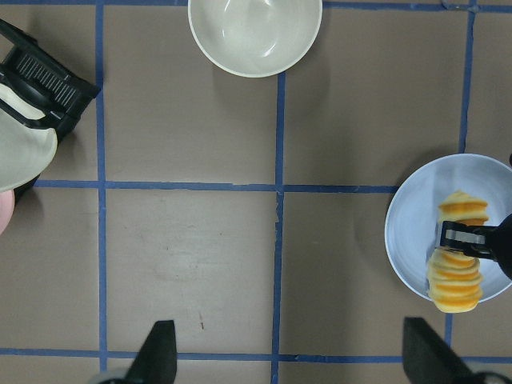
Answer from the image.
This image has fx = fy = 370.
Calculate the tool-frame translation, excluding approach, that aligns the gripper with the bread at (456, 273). Right by 22.8 centimeters, down by 7.3 centimeters.
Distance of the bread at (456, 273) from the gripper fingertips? 37.5 centimeters.
